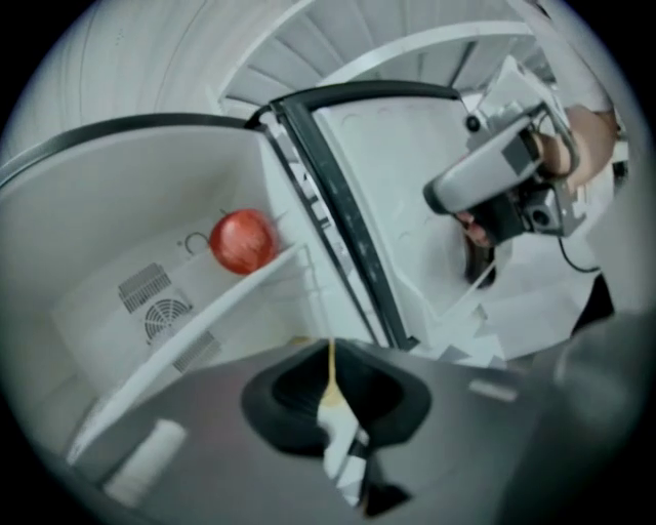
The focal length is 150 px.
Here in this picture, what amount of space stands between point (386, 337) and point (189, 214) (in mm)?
424

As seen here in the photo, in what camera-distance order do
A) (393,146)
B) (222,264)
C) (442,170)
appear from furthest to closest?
(442,170)
(393,146)
(222,264)

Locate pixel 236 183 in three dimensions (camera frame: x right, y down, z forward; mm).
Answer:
(-139, -119, 198)

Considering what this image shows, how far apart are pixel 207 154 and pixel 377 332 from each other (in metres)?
0.369

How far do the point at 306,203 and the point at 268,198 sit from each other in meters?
0.055

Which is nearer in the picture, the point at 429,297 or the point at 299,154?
the point at 299,154

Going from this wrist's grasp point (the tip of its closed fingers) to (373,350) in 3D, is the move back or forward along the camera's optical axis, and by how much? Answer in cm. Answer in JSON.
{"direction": "back", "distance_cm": 2.9}

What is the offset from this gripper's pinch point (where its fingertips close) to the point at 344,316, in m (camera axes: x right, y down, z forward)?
(0.019, 0.037, 0.136)

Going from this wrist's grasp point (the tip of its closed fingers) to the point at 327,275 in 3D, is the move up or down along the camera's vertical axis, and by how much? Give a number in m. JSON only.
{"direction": "up", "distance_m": 0.034}

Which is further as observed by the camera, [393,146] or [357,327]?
[357,327]

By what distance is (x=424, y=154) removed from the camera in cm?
19.2

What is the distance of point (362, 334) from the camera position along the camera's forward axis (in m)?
0.254

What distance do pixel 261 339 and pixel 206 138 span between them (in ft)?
1.153

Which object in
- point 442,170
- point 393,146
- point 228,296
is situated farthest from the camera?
point 442,170

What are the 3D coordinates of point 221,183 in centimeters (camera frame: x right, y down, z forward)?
(-16.8, -12.4, 19.9)

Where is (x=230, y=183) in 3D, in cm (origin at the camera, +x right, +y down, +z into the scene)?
(-15.3, -12.2, 20.1)

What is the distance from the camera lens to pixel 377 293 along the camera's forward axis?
0.677 feet

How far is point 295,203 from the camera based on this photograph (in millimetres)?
183

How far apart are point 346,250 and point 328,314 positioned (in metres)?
0.123

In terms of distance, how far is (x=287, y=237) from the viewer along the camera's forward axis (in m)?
0.211

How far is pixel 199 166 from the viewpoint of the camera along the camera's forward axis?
0.135 m

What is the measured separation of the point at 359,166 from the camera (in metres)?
0.175

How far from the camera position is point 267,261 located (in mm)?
166

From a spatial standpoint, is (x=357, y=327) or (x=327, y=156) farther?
(x=357, y=327)

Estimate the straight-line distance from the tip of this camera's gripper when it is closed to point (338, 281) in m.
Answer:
0.111

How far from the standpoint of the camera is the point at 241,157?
168 mm

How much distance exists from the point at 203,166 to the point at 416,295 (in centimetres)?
30.8
